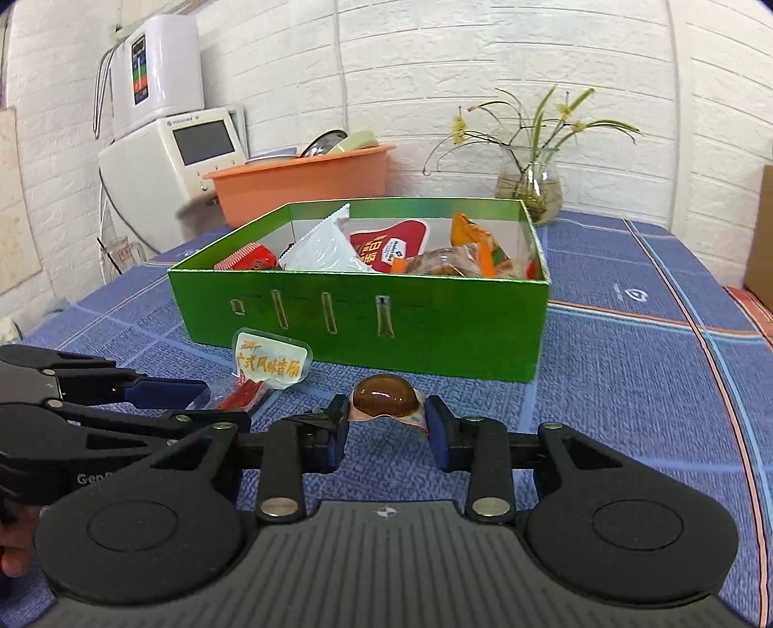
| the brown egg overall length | 1 inch |
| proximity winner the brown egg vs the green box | the brown egg |
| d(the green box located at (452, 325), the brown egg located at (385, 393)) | 3 inches |
